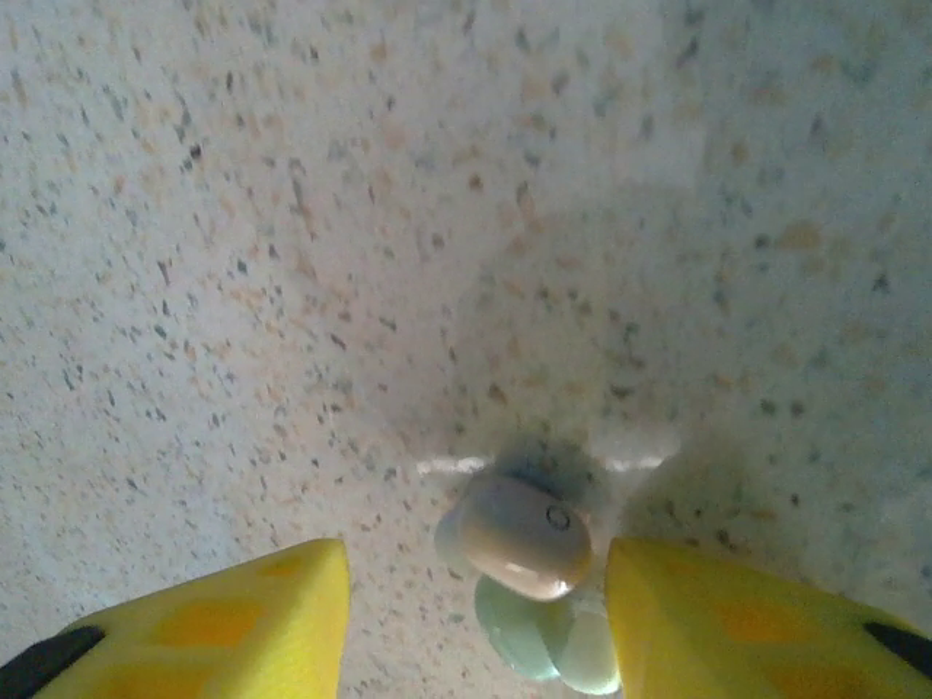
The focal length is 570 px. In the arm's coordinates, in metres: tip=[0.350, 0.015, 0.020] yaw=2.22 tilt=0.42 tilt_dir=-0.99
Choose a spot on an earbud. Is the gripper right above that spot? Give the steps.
Earbud: at (527, 536)
Spot straight below the gripper: (476, 567)
Error right in the picture: about 0.009 m
Error up in the picture: about 0.010 m
Picture right, in the arm's axes = (cos(yaw), sin(yaw)) = (cos(2.22), sin(2.22)) = (-0.605, 0.797)
Picture up, in the arm's axes = (-sin(yaw), cos(yaw)) = (-0.797, -0.605)
Move = error right * picture right + error up * picture up = 0.009 * (-0.605, 0.797) + 0.010 * (-0.797, -0.605) = (-0.013, 0.001) m
Target = tip + move = (0.350, 0.015) + (-0.013, 0.001) = (0.337, 0.016) m
Length of the move = sqrt((-0.013)^2 + 0.001^2) = 0.013 m
Lined up (within 0.02 m)? 0.013 < 0.02, so yes
